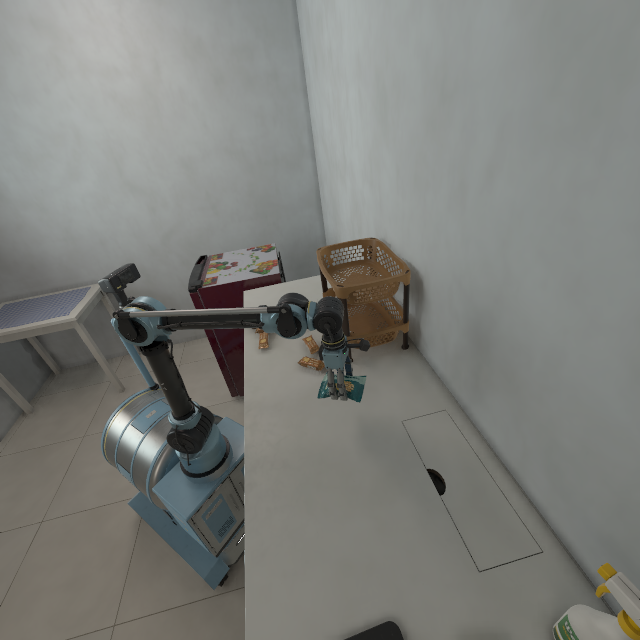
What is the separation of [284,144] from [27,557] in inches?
116.51

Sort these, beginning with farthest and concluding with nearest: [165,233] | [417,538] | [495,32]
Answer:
[165,233] > [417,538] > [495,32]

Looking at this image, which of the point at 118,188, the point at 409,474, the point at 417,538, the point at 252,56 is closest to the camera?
the point at 417,538

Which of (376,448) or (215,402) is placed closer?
(376,448)

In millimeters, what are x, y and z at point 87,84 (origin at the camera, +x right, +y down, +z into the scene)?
(-1469, -1488, 2036)

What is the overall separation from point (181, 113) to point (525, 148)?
7.779 ft

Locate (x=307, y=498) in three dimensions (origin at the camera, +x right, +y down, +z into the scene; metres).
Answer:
(-0.033, 0.477, 0.861)

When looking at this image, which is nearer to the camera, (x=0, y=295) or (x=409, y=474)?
(x=409, y=474)

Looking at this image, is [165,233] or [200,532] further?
[165,233]

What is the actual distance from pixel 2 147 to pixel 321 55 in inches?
84.56

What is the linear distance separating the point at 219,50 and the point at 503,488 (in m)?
2.737

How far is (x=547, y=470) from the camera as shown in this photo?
0.704 meters

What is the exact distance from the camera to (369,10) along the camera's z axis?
1058 mm

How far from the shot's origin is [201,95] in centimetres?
217.8

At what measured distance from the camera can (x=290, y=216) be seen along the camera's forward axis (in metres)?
2.721

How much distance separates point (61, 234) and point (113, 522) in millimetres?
2066

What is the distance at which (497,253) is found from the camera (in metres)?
0.709

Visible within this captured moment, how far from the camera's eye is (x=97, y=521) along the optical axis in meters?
1.803

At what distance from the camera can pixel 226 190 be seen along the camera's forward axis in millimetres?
2518

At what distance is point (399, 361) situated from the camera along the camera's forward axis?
124.8 centimetres

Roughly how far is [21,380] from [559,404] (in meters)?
3.617

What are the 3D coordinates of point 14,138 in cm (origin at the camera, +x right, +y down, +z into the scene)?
(-199.5, -118.5, 210.5)

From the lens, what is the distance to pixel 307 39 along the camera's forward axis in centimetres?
195.2
